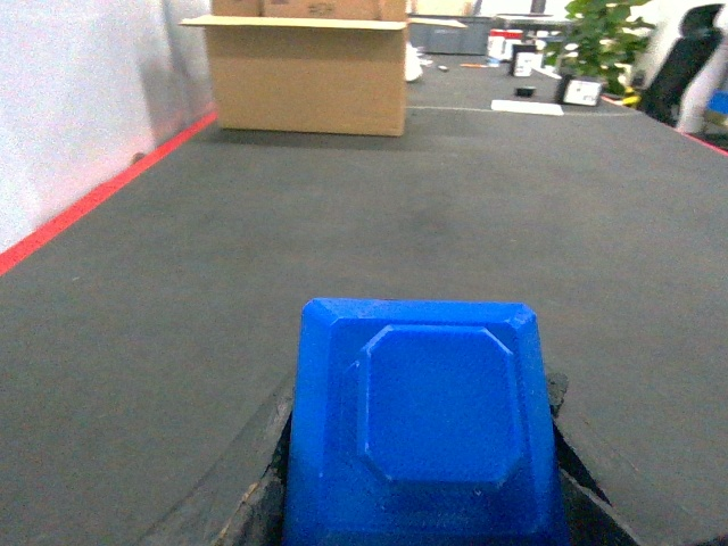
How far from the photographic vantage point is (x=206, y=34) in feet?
3.391

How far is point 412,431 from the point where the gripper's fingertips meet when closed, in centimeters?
3.1

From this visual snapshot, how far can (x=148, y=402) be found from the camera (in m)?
0.394

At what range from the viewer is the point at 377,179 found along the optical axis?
0.881m

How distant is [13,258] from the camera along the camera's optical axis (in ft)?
2.009

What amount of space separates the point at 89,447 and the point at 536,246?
57.7 centimetres

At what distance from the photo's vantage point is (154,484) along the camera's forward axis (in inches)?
13.02

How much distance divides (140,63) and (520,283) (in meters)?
0.894

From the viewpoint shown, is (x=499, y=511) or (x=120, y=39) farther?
(x=120, y=39)

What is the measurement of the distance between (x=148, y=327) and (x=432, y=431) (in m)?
0.482

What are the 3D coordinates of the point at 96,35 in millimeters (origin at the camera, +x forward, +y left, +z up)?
(808, 492, 440)

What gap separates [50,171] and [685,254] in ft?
3.167

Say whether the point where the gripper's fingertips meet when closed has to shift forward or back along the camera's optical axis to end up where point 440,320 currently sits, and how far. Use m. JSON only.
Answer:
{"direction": "back", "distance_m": 0.021}

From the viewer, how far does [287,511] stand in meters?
0.063

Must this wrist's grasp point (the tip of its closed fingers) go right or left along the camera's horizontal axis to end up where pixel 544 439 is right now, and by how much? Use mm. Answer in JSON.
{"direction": "right", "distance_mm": 20}

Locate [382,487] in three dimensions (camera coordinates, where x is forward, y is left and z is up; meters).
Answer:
(0.068, -0.001, -0.030)

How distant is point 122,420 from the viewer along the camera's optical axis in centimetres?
37.8

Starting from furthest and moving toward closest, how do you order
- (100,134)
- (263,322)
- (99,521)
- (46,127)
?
(100,134)
(46,127)
(263,322)
(99,521)

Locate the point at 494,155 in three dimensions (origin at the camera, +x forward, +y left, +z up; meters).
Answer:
(1.035, -0.267, 0.291)

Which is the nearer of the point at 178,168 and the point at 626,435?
the point at 626,435

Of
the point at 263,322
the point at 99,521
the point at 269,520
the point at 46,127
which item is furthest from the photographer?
the point at 46,127

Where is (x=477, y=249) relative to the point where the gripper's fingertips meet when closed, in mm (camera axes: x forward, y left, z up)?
(547, -134, 71)

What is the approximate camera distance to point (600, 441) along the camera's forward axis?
0.249 ft

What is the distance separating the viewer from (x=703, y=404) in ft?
1.338

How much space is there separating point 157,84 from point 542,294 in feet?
3.127

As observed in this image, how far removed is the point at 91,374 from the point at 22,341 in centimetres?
10.3

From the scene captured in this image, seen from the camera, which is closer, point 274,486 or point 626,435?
point 274,486
